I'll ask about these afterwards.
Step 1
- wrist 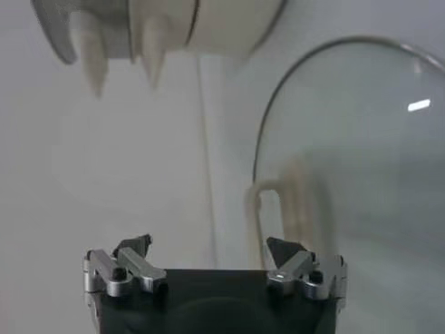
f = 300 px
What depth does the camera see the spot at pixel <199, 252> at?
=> 24.3 in
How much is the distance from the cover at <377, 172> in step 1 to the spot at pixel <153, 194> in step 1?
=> 17.7 in
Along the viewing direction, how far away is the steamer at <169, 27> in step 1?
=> 10.4 in
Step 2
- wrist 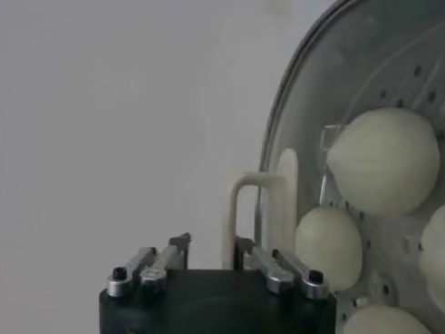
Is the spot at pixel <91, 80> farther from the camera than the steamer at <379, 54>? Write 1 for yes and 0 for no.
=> 1
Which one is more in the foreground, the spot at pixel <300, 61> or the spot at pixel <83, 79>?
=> the spot at pixel <300, 61>
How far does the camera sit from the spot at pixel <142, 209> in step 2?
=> 18.5 in
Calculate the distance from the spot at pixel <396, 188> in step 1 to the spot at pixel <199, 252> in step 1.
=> 18.5 in
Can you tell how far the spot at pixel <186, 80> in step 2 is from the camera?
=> 19.0 in
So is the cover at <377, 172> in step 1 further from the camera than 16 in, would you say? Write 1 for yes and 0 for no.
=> 0
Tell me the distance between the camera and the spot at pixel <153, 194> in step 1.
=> 23.2 in
